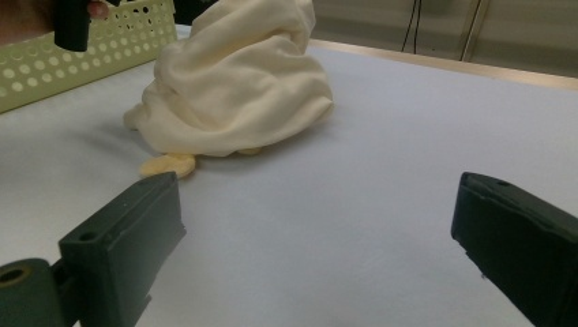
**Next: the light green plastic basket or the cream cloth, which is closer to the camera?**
the cream cloth

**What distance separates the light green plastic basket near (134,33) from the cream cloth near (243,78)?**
approx. 0.278 m

